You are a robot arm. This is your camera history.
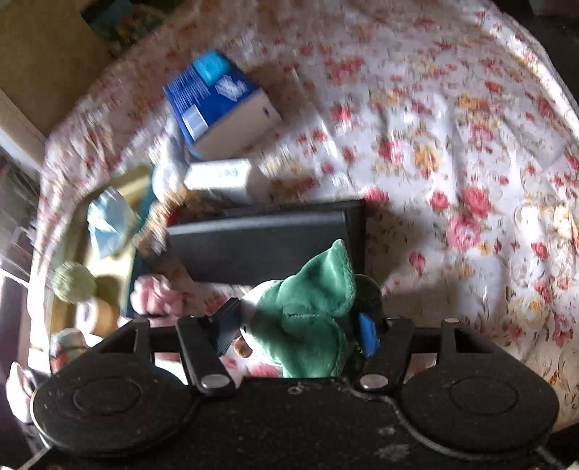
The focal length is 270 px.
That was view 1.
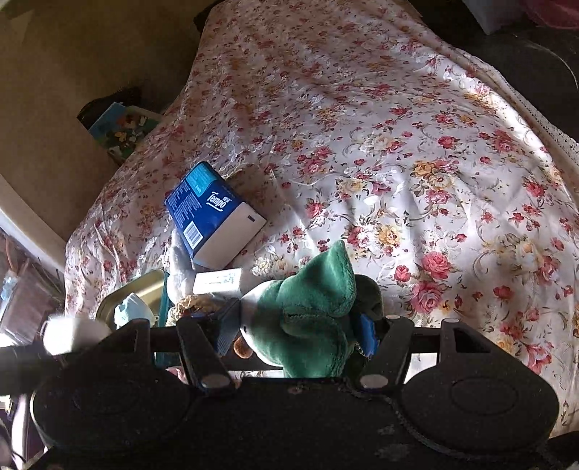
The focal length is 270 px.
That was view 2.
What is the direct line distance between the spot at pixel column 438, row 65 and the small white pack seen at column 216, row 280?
Straight line: 52.4cm.
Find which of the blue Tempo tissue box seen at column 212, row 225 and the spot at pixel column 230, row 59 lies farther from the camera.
The spot at pixel column 230, row 59 is deeper.
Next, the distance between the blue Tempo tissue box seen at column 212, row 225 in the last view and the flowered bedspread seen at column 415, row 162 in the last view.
Roughly 24.8cm in a straight line.
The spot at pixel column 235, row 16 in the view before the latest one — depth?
About 43.7cm.
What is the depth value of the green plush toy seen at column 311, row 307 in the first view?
Looks like 11.2cm.
